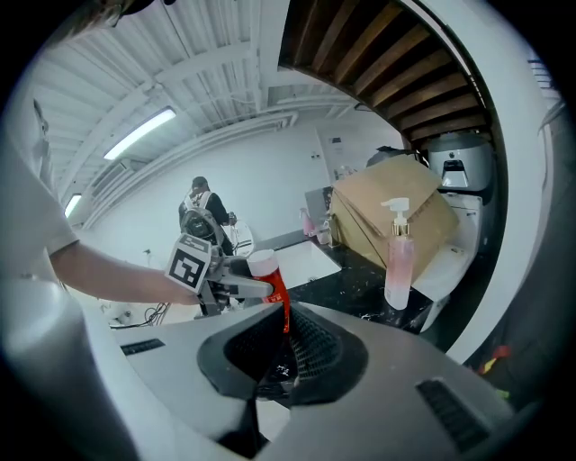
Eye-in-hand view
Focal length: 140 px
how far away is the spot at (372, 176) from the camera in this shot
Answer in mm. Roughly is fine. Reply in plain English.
Measured from the camera, the spot at (372, 176) is 458 mm away.
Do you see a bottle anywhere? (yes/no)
Yes
